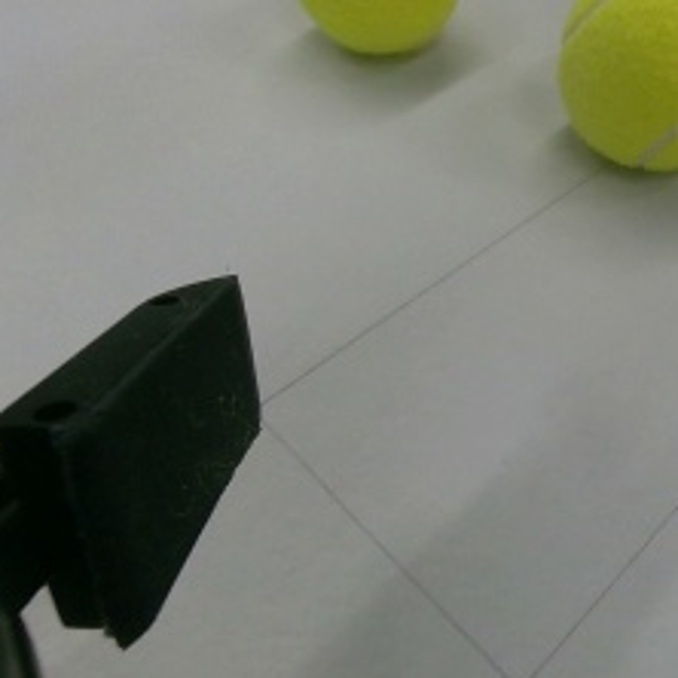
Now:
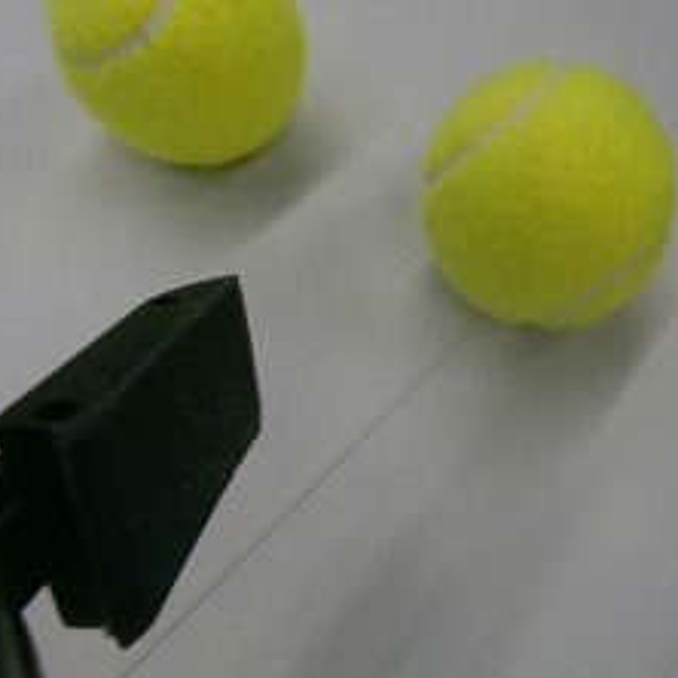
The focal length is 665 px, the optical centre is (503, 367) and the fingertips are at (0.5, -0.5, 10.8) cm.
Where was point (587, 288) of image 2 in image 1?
out of view
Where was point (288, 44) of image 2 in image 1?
out of view
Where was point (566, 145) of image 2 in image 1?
out of view
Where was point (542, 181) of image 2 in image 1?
[664, 12]
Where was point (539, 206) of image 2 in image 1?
[660, 32]
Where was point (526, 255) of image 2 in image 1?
[649, 75]
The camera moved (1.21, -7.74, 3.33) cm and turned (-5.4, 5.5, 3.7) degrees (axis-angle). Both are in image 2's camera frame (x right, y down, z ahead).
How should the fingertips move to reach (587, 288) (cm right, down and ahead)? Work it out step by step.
In image 1: out of view, so can't triangulate
Depth by eye ≈ 15.6 cm
Right of the camera = (x − centre x) × depth / focal length = (587 − 503) × 15.6 / 665 = 2.0 cm
Down from the camera = (y − centre y) × depth / focal length = (288 − 367) × 15.6 / 665 = -1.9 cm
From the fingertips = (right, down, depth) − fingertips = (2.0, -1.9, 15.6) − (0.5, -0.5, 10.8) = (1.5, -1.4, 4.8) cm
Is that point where the fingertips would close? no
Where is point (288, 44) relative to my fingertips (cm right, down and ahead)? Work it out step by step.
In image 1: out of view, so can't triangulate
Depth by eye ≈ 18.3 cm
Right of the camera = (x − centre x) × depth / focal length = (288 − 503) × 18.3 / 665 = -5.9 cm
Down from the camera = (y − centre y) × depth / focal length = (44 − 367) × 18.3 / 665 = -8.9 cm
From the fingertips = (right, down, depth) − fingertips = (-5.9, -8.9, 18.3) − (0.5, -0.5, 10.8) = (-6.4, -8.4, 7.5) cm
Is that point where the fingertips would close? no
